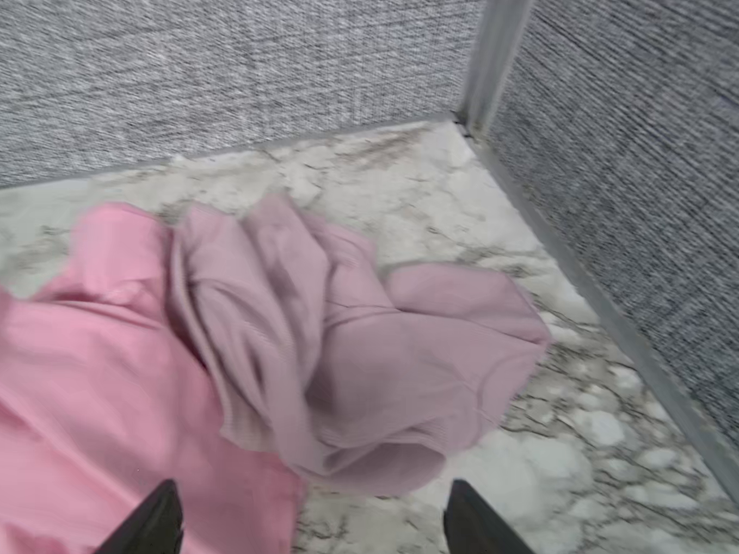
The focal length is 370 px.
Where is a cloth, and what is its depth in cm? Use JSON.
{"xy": [369, 375], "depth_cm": 20.7}
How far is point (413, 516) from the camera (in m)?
0.216
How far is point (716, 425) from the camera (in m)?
0.286
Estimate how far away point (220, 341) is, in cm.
21.8
